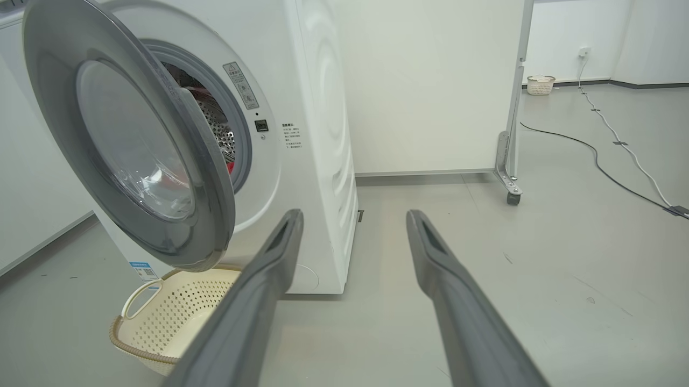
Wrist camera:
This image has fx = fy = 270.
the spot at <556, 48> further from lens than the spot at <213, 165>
yep
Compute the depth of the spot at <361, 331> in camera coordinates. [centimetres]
roughly 59.5 cm
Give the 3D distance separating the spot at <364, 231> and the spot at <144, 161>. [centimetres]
roughly 63.6 cm
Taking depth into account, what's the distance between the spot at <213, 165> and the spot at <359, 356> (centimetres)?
roughly 46.3 cm
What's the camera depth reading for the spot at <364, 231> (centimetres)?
roughly 90.7 cm
